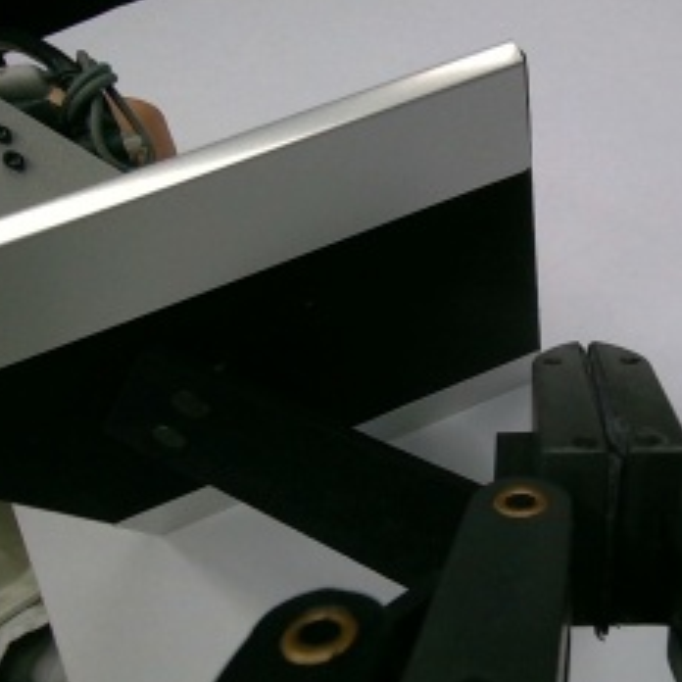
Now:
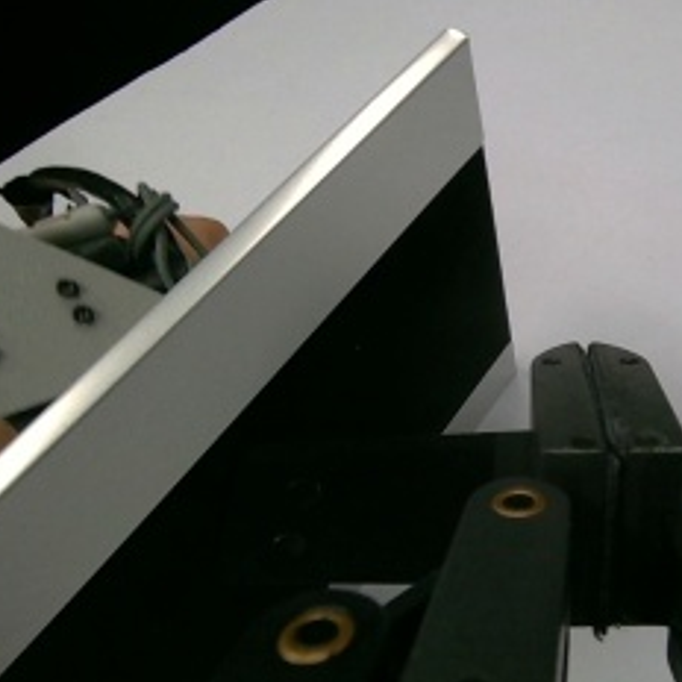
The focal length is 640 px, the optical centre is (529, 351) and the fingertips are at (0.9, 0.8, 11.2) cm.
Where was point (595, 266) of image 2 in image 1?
[576, 275]
